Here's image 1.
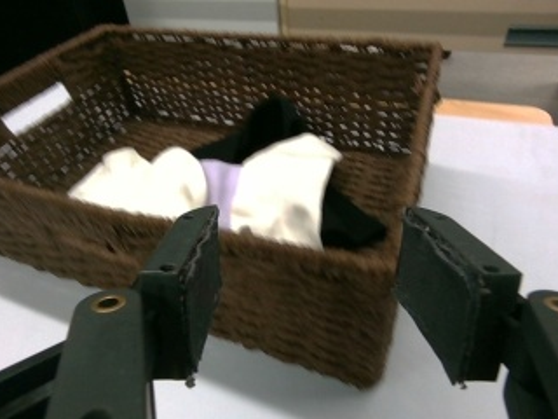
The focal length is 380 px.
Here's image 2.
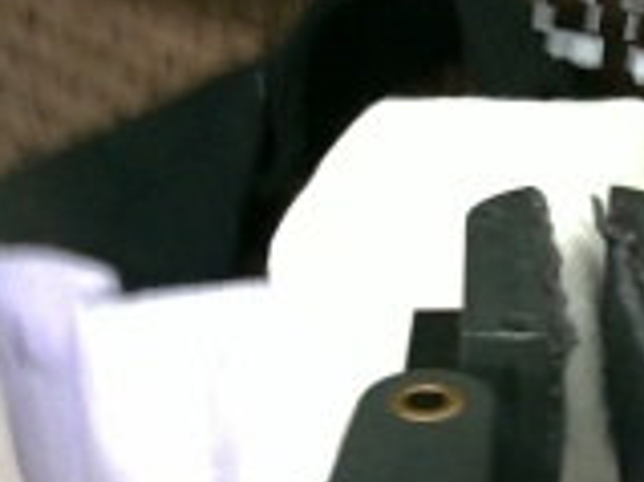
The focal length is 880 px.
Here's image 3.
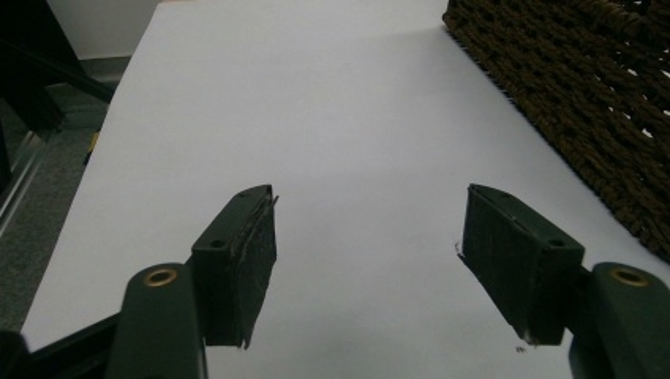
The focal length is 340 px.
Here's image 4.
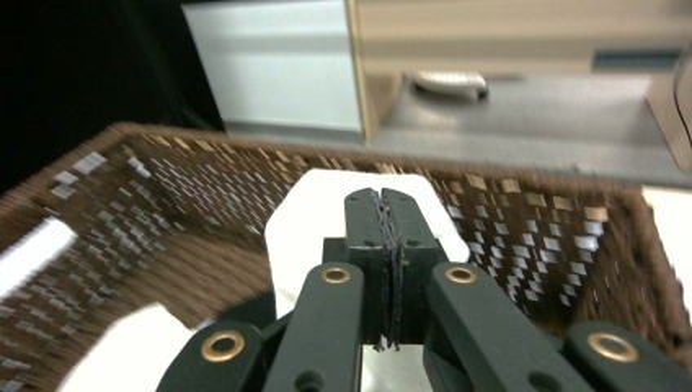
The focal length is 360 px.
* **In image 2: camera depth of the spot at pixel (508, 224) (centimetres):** 9.7
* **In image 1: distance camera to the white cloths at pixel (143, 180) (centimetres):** 36.5
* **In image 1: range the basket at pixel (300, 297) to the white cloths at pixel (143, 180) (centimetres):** 23.7
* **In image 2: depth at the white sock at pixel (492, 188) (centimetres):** 11.4
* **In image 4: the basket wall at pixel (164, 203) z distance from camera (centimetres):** 36.1
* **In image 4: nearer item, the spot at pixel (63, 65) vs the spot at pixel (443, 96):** spot at pixel (63, 65)
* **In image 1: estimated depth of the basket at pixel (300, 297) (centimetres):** 18.8
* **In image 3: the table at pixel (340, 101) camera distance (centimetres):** 24.0
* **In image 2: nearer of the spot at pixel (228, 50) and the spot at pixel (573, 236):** spot at pixel (573, 236)
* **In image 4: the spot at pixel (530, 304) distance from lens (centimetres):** 25.4
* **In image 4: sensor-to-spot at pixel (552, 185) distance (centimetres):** 18.8
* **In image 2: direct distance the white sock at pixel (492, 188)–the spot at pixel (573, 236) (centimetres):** 1.3
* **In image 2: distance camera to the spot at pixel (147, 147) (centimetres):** 21.5
